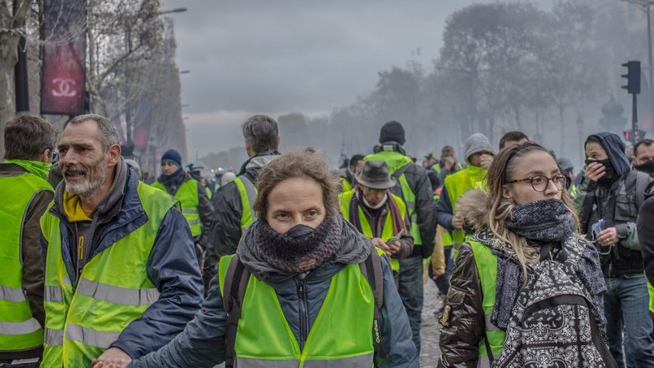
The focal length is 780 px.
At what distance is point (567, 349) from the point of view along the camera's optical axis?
2.67 m

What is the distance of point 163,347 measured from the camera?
3.00 m

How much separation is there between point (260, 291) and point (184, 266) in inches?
30.0

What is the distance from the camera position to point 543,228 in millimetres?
2830

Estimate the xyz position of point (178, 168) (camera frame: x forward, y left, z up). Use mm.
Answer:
(9898, 1877, 193)

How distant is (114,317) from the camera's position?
319 centimetres

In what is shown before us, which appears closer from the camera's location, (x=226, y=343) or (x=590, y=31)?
(x=226, y=343)

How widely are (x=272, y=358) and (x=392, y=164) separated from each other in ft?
14.3

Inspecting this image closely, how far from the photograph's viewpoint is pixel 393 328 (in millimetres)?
2699

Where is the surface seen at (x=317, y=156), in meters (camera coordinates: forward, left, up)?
(2.90, 0.04, 0.10)

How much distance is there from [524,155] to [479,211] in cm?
28

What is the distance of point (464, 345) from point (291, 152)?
3.11 ft

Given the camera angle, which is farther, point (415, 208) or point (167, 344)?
point (415, 208)

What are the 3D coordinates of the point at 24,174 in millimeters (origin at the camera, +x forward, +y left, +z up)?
(4020, 1547, 47)

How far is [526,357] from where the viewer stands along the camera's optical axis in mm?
2682

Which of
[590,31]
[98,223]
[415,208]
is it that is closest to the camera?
[98,223]

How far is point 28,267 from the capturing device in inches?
150

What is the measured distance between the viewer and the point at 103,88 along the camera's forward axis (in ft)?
101

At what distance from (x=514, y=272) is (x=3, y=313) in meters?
2.45

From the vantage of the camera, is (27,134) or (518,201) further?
(27,134)

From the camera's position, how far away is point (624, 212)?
529 centimetres

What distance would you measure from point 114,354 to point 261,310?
0.71 metres

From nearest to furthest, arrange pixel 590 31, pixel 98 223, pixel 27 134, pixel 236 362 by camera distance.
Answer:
pixel 236 362, pixel 98 223, pixel 27 134, pixel 590 31
